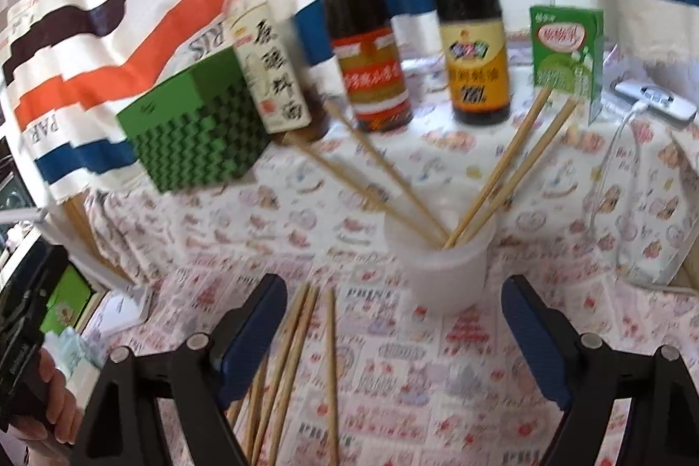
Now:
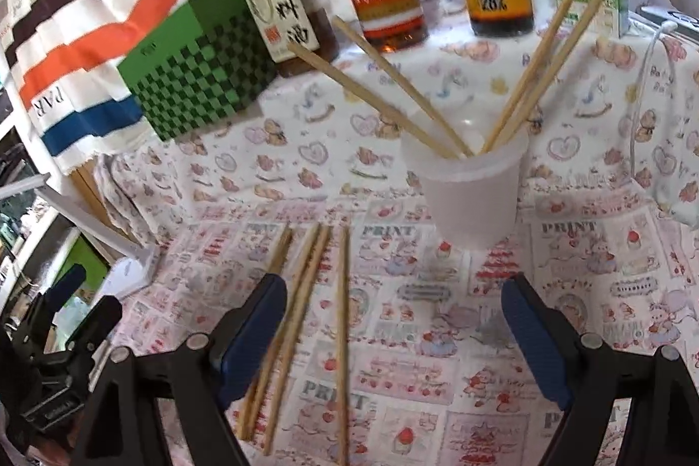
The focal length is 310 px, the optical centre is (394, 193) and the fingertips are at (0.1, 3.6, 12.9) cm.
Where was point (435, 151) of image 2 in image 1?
[414, 230]
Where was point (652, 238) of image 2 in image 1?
[607, 305]
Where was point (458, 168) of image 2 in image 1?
[434, 256]
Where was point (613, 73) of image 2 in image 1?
[580, 157]
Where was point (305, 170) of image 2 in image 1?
[295, 231]
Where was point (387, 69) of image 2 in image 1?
[373, 155]
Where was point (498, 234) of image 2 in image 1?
[467, 302]
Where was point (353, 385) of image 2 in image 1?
[342, 427]
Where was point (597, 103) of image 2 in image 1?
[563, 184]
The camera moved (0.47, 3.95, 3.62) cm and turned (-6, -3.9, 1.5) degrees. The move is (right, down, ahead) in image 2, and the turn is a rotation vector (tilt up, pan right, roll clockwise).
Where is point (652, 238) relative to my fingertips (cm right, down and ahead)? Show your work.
Match in image 1: (607, 305)
Lens distortion: too large to triangulate
Estimated depth ≈ 19.3 cm
Right of the camera ≈ 22.0 cm
Down from the camera ≈ 3.8 cm
From the fingertips = (right, down, depth) − fingertips = (22.0, 3.8, 19.3) − (0.1, 3.6, 12.9) = (21.9, 0.2, 6.4) cm
Between the fingers? no
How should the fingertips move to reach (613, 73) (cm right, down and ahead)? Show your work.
Match in image 1: (580, 157)
Lens distortion: too large to triangulate
Estimated depth ≈ 20.4 cm
Right of the camera ≈ 19.0 cm
Down from the camera ≈ -10.5 cm
From the fingertips = (right, down, depth) − fingertips = (19.0, -10.5, 20.4) − (0.1, 3.6, 12.9) = (18.9, -14.1, 7.5) cm
Between the fingers? no
